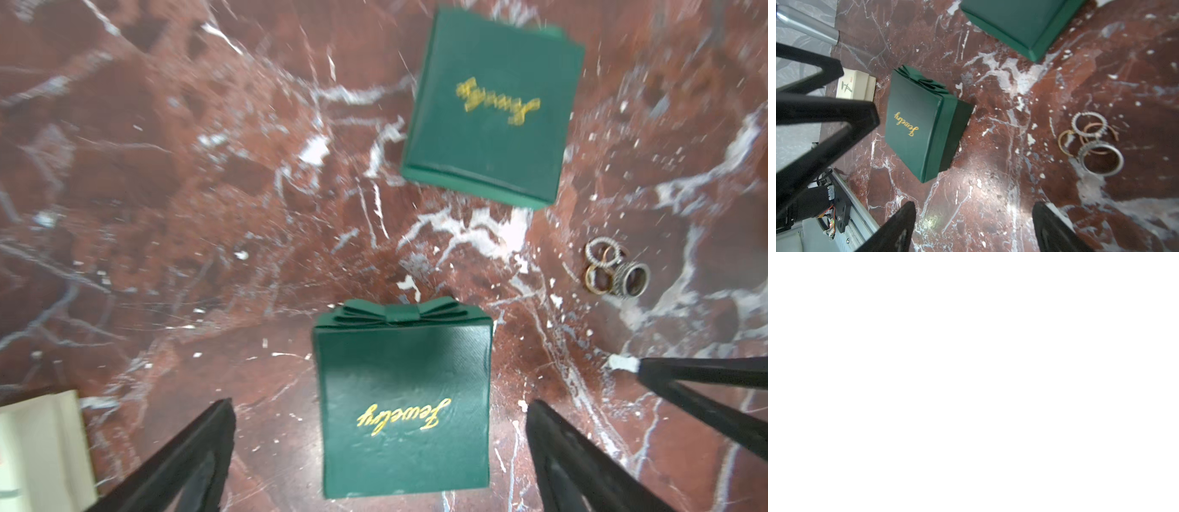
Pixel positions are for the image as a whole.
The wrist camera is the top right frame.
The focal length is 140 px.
Please say distance from gripper finger tip until the bow-topped green box @ (917, 126).
A. 8.3 centimetres
B. 3.8 centimetres
C. 18.0 centimetres
A

